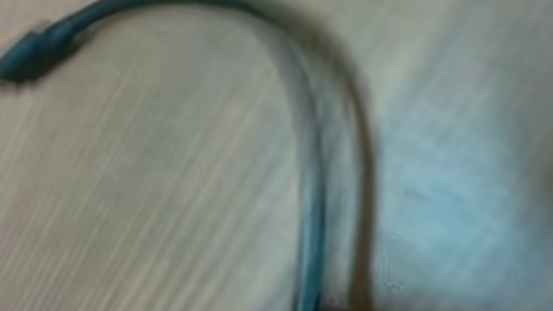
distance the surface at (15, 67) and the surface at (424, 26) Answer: 121mm
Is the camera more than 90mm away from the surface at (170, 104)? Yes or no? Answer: Yes
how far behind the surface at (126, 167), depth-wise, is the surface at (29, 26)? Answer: 23mm
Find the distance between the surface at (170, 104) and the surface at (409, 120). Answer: 60mm
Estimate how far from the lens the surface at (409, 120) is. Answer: 101mm
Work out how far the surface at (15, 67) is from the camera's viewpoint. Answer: 158mm
